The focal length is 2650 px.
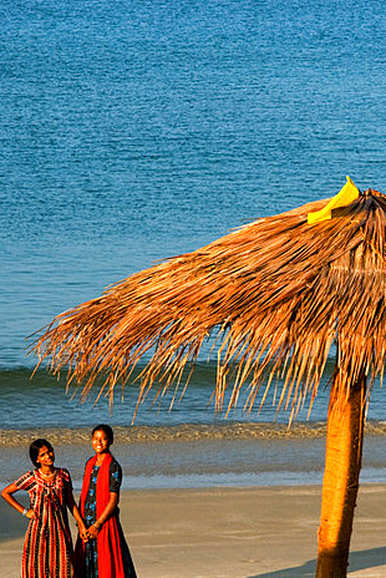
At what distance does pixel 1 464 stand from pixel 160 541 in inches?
237

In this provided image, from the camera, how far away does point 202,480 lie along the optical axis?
2583cm

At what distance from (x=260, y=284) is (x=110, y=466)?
3926 mm

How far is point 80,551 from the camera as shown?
1682cm

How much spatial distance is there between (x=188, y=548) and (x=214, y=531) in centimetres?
99

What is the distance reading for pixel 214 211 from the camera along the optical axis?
199 feet

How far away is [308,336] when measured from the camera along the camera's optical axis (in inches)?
491

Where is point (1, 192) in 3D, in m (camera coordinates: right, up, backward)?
(-4.60, 2.32, -63.87)

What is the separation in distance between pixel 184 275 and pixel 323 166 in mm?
58299

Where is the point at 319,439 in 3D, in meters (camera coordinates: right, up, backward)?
(1.38, -1.64, -28.93)

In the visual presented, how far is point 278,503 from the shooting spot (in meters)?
23.5

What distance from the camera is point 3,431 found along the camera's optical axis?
29849 millimetres

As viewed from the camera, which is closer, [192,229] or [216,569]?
[216,569]

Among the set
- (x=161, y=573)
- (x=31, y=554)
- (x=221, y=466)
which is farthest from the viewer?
(x=221, y=466)

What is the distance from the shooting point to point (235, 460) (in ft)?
89.8

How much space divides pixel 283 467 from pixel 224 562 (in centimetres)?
662

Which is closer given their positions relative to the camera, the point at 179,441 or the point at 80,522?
the point at 80,522

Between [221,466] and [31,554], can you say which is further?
[221,466]

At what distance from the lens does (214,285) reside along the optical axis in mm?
13096

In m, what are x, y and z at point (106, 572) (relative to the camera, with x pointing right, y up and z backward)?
(-0.55, -1.79, -16.74)

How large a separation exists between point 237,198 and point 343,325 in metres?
51.6

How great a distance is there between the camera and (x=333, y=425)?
46.0 feet

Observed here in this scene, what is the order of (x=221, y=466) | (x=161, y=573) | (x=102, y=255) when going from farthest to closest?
1. (x=102, y=255)
2. (x=221, y=466)
3. (x=161, y=573)
